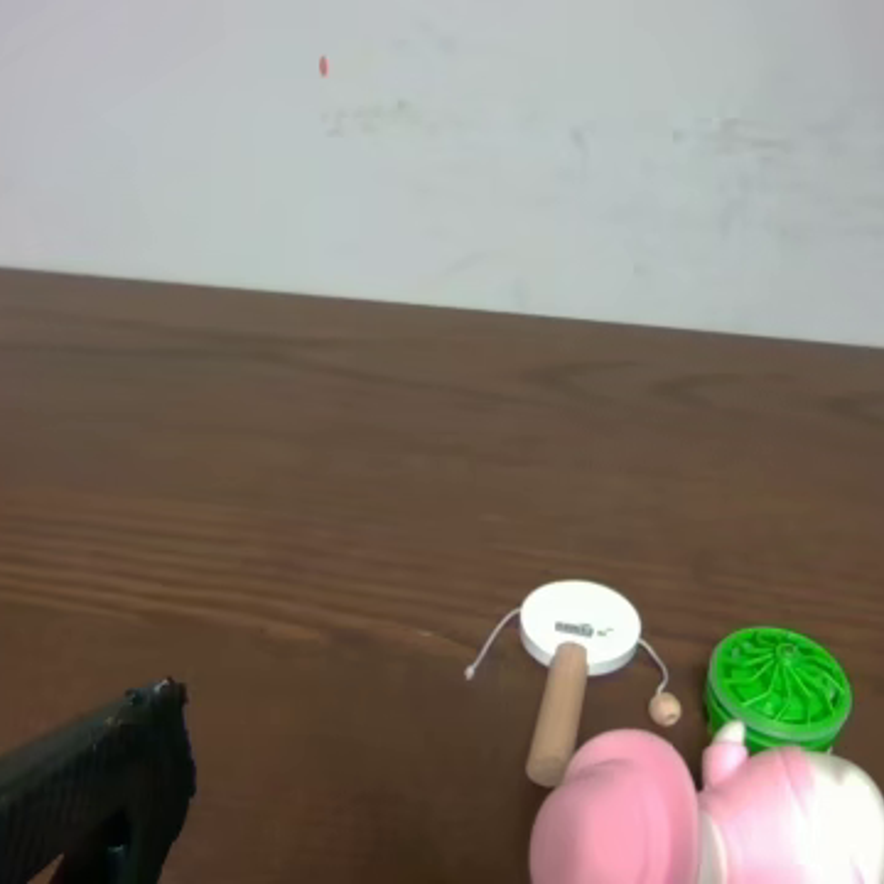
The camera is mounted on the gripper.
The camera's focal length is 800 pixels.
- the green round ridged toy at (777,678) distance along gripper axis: 15 cm
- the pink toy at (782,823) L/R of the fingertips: right
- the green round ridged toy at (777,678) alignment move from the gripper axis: right by 8 cm and down by 13 cm
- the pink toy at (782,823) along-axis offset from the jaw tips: 8 cm
